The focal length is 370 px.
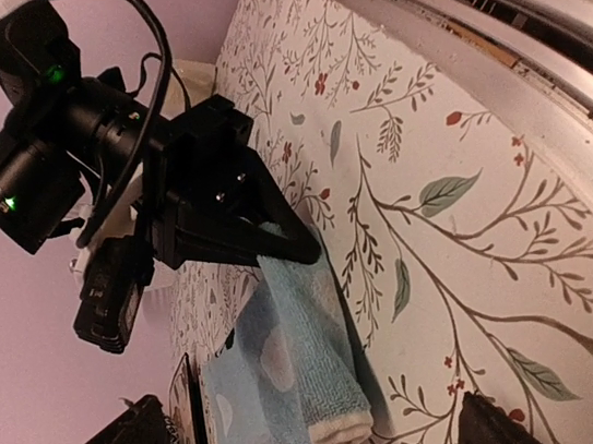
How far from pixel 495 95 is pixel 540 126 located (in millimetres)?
25

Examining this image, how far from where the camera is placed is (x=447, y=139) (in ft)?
0.474

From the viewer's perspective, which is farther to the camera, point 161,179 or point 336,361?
point 161,179

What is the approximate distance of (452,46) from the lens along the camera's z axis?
5.68 inches

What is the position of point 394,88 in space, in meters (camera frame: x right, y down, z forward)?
(0.050, -0.069, 0.179)

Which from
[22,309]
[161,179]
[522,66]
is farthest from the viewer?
[22,309]

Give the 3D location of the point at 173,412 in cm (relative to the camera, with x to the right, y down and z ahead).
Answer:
(-22.9, 34.7, 59.4)

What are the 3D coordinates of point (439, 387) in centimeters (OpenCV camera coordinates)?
(5.6, 6.5, 12.9)

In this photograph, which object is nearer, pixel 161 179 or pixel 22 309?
pixel 161 179

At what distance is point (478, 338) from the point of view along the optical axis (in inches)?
4.63

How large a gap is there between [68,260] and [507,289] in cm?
90.3

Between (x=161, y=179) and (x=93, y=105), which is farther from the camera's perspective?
(x=93, y=105)

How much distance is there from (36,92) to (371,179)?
22.0cm

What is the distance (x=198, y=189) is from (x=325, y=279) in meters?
0.085

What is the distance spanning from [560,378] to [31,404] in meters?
0.766

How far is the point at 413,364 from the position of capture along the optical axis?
145mm

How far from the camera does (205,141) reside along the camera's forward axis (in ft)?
0.637

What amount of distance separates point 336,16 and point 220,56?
1.512 ft

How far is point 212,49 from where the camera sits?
703 mm

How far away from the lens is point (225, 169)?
211mm

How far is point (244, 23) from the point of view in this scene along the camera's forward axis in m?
0.523

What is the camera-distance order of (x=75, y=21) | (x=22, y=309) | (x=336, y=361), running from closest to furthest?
(x=336, y=361) < (x=75, y=21) < (x=22, y=309)

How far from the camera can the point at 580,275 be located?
0.087m
